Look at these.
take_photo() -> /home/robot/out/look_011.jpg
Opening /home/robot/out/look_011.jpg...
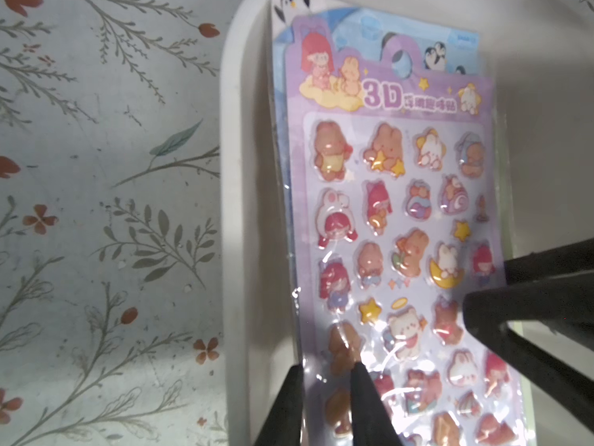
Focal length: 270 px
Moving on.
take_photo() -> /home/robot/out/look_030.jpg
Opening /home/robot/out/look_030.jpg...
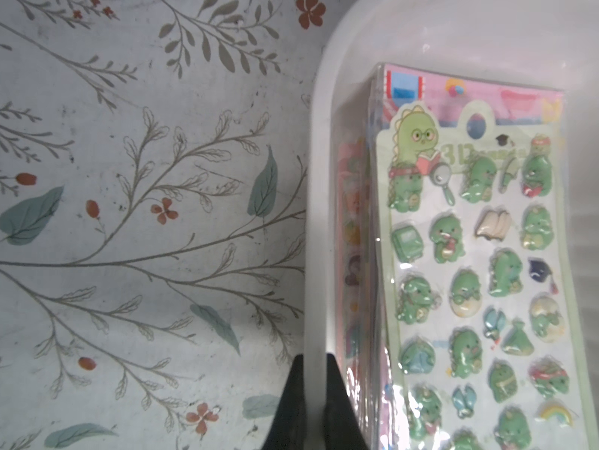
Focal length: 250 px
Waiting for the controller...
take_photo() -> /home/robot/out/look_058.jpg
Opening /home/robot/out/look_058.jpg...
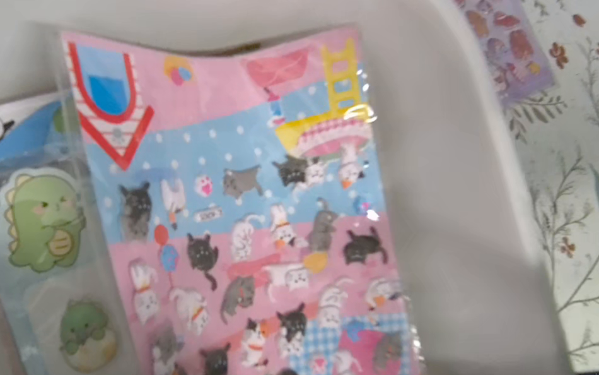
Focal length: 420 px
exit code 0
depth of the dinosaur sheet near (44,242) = 100 millimeters
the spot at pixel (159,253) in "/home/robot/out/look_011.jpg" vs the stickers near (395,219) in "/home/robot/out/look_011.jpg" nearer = the stickers near (395,219) in "/home/robot/out/look_011.jpg"
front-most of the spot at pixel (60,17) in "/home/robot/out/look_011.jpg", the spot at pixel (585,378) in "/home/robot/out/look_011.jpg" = the spot at pixel (585,378) in "/home/robot/out/look_011.jpg"
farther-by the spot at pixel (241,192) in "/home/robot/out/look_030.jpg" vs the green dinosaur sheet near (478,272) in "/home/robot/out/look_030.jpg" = 28 millimeters
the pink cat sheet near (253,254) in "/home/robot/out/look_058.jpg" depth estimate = 110 millimeters
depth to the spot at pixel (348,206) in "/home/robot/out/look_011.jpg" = 96 millimeters
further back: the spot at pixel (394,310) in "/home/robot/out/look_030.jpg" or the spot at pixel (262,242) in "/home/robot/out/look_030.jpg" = the spot at pixel (262,242) in "/home/robot/out/look_030.jpg"
